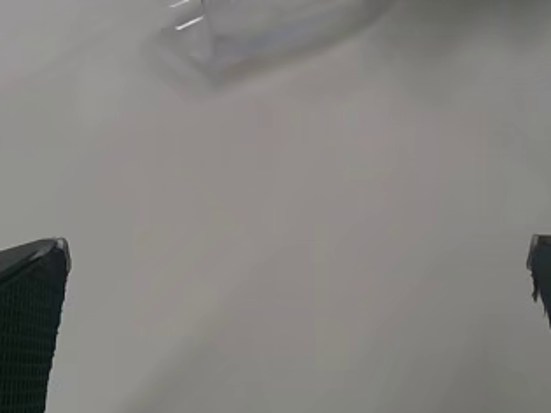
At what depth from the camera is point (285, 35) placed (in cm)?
28.4

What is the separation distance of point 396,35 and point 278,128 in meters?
0.074

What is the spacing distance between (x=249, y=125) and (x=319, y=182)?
1.69 inches

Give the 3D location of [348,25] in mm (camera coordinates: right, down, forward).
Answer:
(32, -79, 299)

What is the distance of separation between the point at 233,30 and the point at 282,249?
0.339ft

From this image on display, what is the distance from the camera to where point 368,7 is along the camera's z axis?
307 millimetres

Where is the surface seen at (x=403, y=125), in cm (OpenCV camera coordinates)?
(4.5, -2.9, 24.7)

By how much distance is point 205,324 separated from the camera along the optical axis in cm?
19.0

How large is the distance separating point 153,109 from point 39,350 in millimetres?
192

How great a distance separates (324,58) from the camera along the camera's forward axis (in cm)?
28.3

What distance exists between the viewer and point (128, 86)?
11.13 inches

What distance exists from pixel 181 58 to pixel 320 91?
0.067 m

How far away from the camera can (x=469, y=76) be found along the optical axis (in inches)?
10.37

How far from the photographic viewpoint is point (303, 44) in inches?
11.48

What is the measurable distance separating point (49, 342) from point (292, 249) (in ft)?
0.398

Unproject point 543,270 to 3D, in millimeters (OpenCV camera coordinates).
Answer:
(39, 9, 102)

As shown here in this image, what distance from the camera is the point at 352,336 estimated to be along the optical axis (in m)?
0.179

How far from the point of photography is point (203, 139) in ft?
0.830
